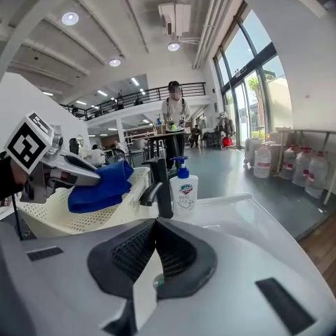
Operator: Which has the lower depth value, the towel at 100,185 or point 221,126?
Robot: towel at 100,185
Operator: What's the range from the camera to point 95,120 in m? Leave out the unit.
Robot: 5.33
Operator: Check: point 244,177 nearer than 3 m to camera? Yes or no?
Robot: yes
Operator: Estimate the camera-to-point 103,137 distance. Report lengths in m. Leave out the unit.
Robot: 6.45
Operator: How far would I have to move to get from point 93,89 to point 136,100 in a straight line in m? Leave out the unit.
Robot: 2.86
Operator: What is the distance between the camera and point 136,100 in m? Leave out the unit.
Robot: 5.49
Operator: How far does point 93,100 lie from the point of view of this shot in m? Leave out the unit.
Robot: 5.31
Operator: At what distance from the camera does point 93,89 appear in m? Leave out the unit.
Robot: 4.65
